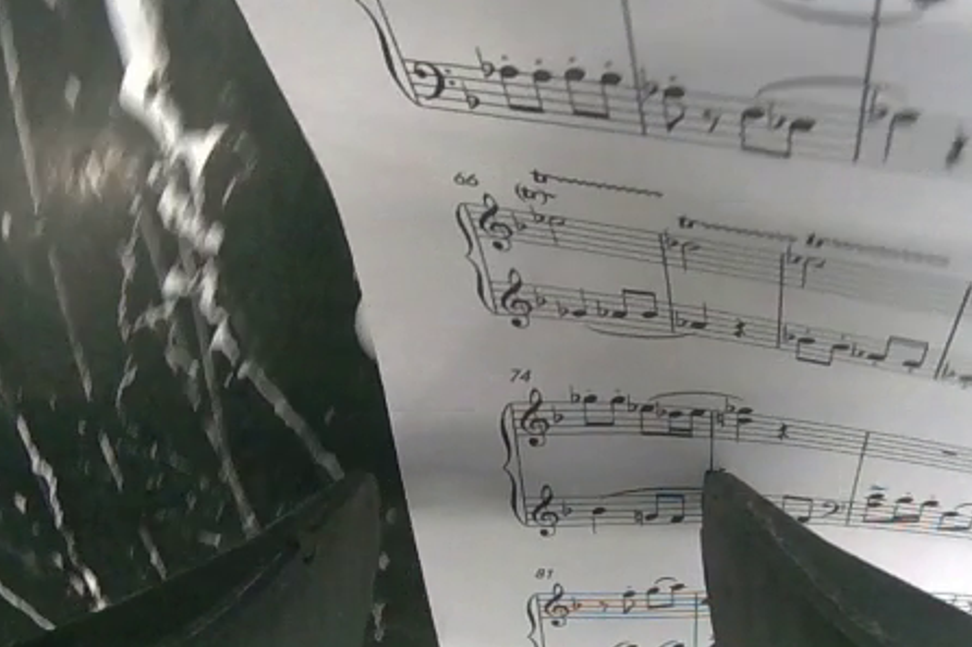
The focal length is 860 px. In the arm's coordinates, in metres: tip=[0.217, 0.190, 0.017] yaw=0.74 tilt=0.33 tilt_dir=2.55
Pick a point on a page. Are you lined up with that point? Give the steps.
Page: at (809, 175)
Going straight down, the gripper lands at: (539, 484)
Error right in the image ≈ 0.038 m
Error up in the image ≈ 0.058 m
Image right, in the arm's axes = (cos(yaw), sin(yaw)) = (cos(0.74), sin(0.74)) = (0.738, 0.674)
Image up, in the arm's axes = (-sin(yaw), cos(yaw)) = (-0.674, 0.738)
Move = error right × image right + error up × image up = 0.038 × (0.738, 0.674) + 0.058 × (-0.674, 0.738) = (-0.011, 0.068) m
New position = tip + move = (0.217, 0.190) + (-0.011, 0.068) = (0.206, 0.258) m
Distance to move = √((-0.011)² + 0.068²) = 0.069 m
Lined up (within 0.02 m)? 0.069 ≥ 0.02, so no
